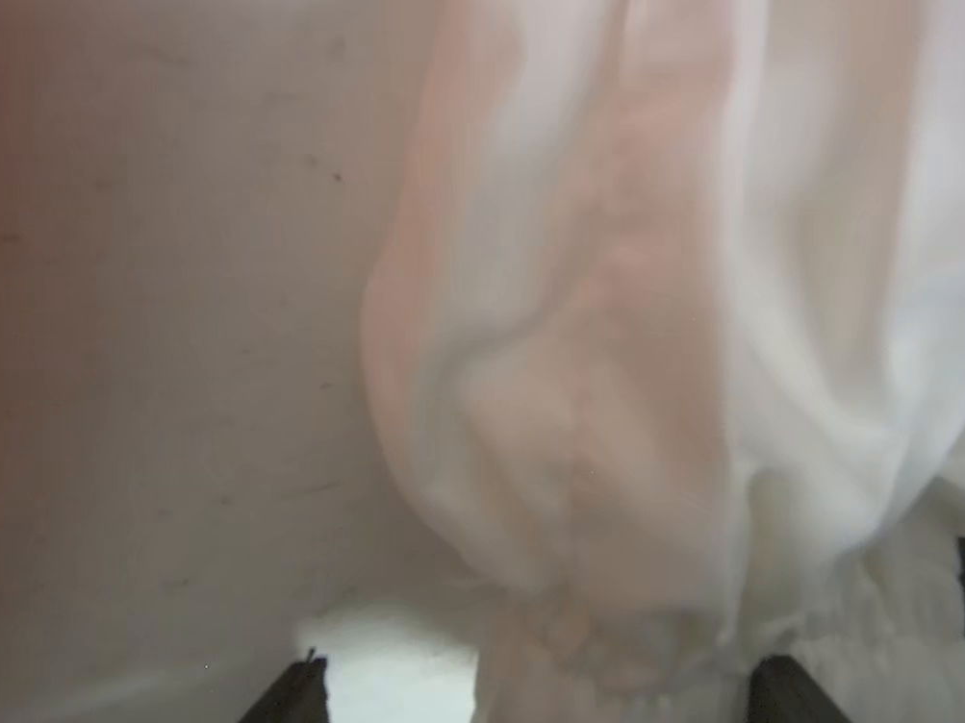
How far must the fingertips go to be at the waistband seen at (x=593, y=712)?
approximately 9 millimeters
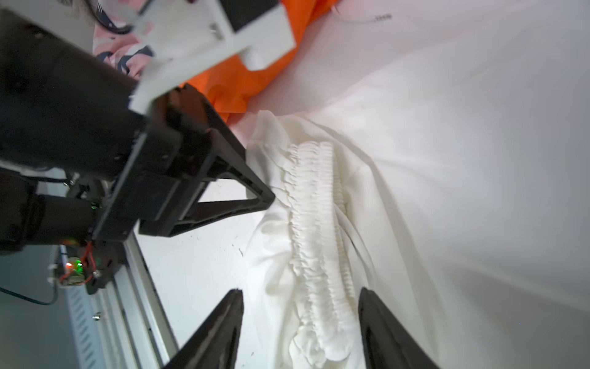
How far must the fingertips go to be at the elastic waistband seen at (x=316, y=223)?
approximately 64 millimeters
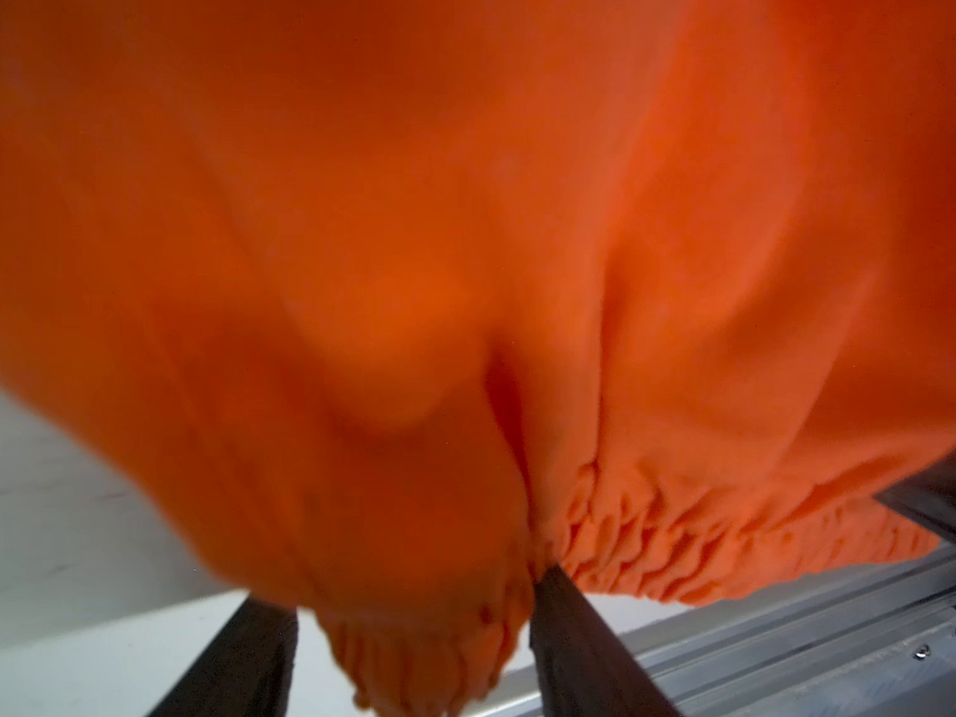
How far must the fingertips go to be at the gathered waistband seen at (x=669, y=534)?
approximately 64 millimeters
